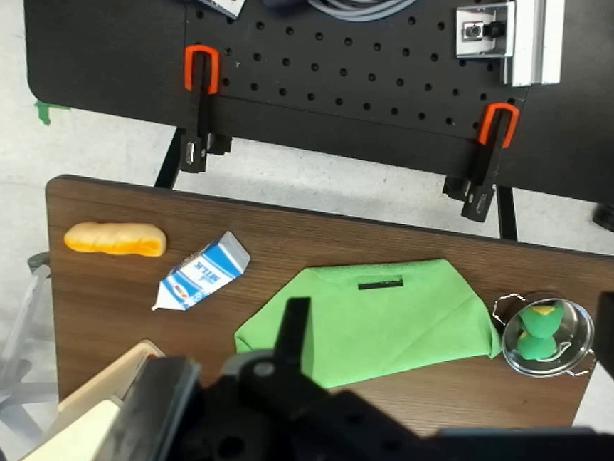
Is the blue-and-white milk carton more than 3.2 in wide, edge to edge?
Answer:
no
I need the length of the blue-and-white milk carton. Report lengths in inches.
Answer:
4.5
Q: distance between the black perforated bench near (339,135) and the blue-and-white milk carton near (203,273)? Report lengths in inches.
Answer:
7.6
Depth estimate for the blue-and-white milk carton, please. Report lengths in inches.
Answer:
20.6
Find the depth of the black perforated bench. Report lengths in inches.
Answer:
19.5
